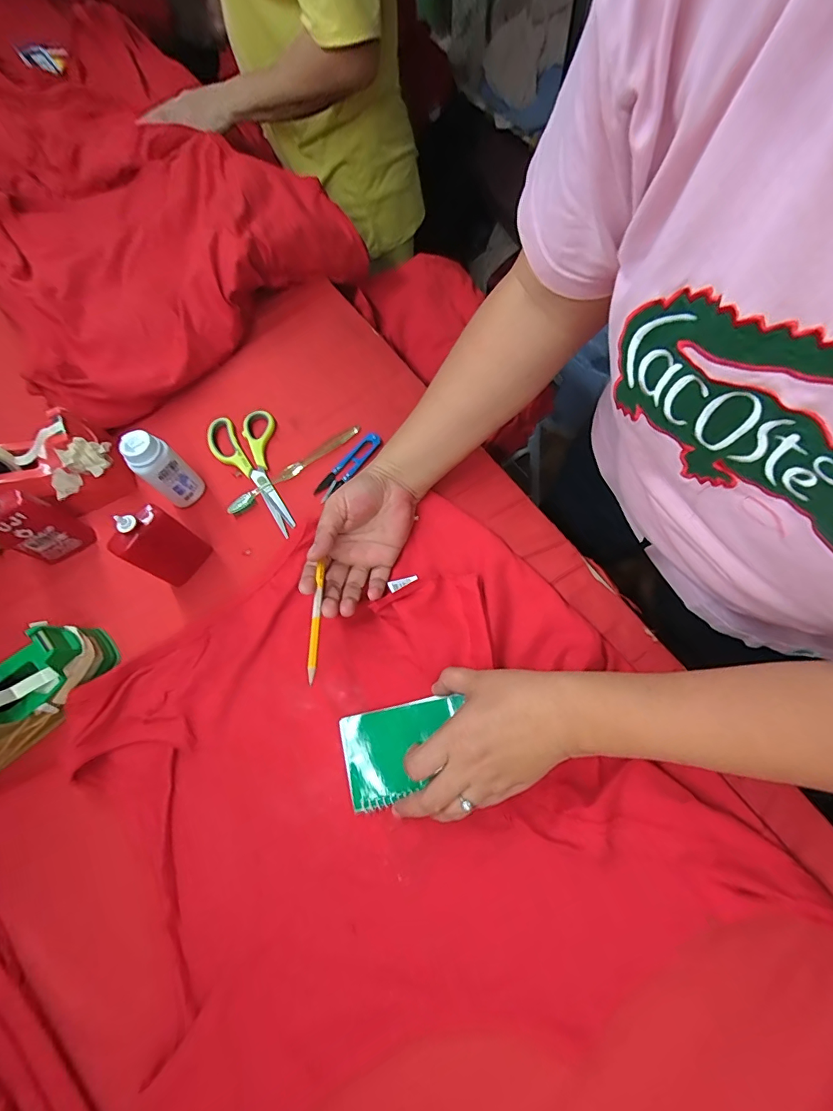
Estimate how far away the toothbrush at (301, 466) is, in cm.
52.6
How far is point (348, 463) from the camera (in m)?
0.525
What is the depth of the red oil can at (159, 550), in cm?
44.5
